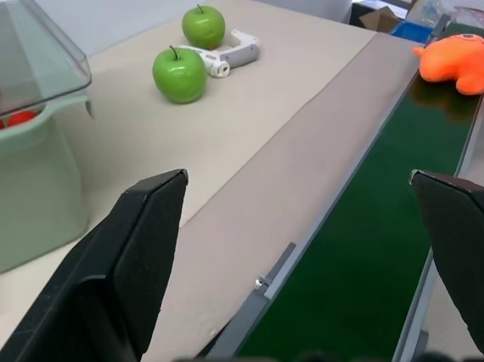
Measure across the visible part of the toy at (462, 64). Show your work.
Physical size ≈ 7.7 cm
Opposite edges: (452, 36), (473, 95)
Apparent size = √((473 - 452)² + (95 - 36)²) = 63 px
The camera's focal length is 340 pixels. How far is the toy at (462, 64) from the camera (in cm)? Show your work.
Distance from the camera = focal length × physical size / apparent size = 340 × 7.7 / 63 = 41.6 cm
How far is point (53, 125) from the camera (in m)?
0.23
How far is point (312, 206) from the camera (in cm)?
35.5
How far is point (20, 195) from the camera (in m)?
0.25
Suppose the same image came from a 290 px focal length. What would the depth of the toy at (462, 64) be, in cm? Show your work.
Distance from the camera = focal length × physical size / apparent size = 290 × 7.7 / 63 = 35.4 cm
